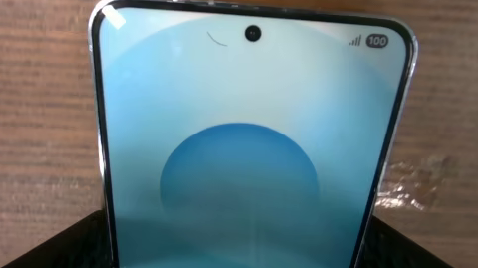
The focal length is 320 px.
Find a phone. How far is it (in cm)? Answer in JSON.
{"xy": [249, 93], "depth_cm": 7.0}
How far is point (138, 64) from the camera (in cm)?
6.8
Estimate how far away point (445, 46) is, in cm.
7.8
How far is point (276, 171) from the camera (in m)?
0.077
